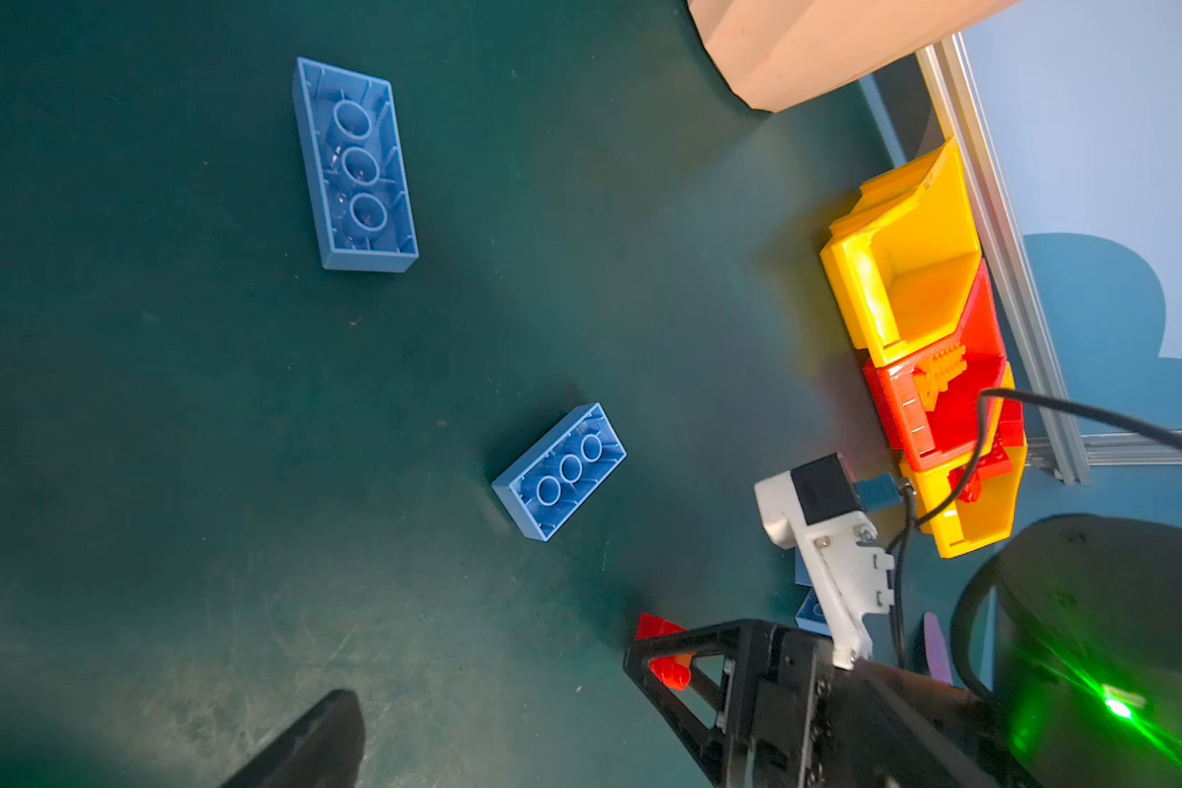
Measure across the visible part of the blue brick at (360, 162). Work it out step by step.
Real span ~ 3.5 cm
Edges: (305, 172), (401, 156)
Span in pixels = sqrt((401 - 305)**2 + (172 - 156)**2) = 97 px
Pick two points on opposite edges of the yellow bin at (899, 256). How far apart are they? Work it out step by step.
Real span ~ 16.1 cm
Edges: (873, 179), (949, 332)
Span in pixels = sqrt((949 - 873)**2 + (332 - 179)**2) = 171 px
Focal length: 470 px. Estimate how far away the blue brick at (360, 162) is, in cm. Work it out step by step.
Distance from the camera = focal length * real span / span in pixels = 470 * 3.5 / 97 = 17.0 cm
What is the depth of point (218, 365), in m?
0.168
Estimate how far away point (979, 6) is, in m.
0.280
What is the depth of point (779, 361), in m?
0.390
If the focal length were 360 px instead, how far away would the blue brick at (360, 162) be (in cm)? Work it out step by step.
Distance from the camera = focal length * real span / span in pixels = 360 * 3.5 / 97 = 13.0 cm
